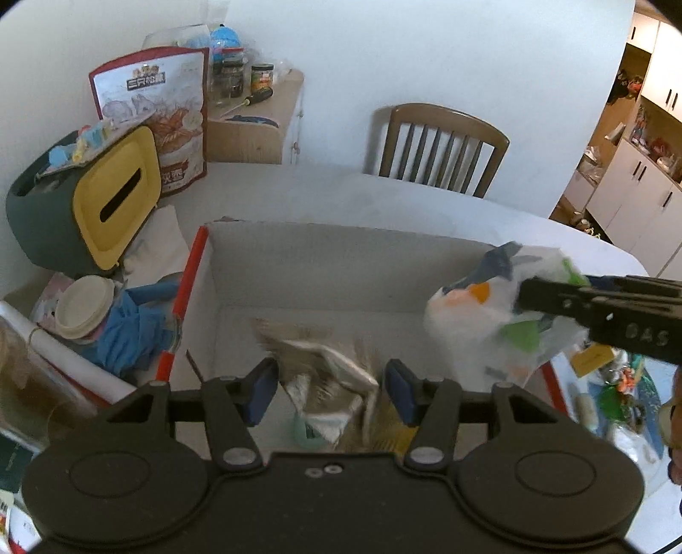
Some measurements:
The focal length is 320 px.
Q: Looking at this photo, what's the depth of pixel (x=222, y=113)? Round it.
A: 61 cm
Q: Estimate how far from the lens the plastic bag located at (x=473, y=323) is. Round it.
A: 16 cm
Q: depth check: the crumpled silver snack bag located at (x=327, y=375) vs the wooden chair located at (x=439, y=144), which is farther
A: the wooden chair
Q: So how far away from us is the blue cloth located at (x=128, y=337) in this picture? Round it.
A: 25 cm
